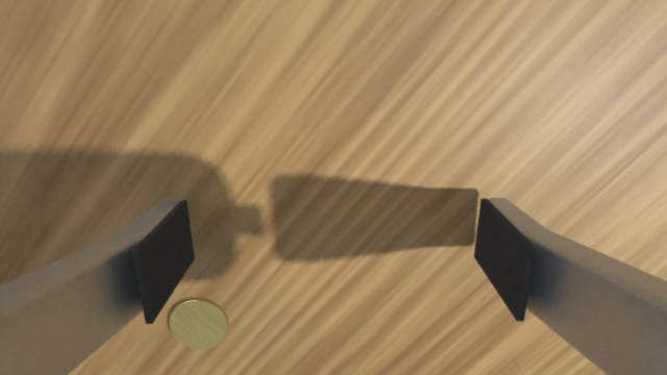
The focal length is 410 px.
How far does the coin located at (199, 323) lie from the point of view of this shot? A rough figure will do. Answer in a sentence.
Answer:
It's roughly 0.14 m from the lens.
Say whether the surface at (72, 145) is located less than 0.3 m from the camera that shot this. Answer yes or no.
Answer:
Yes.
camera to the surface at (575, 141) distance pls
A rough figure will do. Tell me briefly.
Answer:
Looks like 0.13 m.
Range to the surface at (305, 266)? A rough figure will do. Tell me briefly.
Answer:
Roughly 0.14 m.
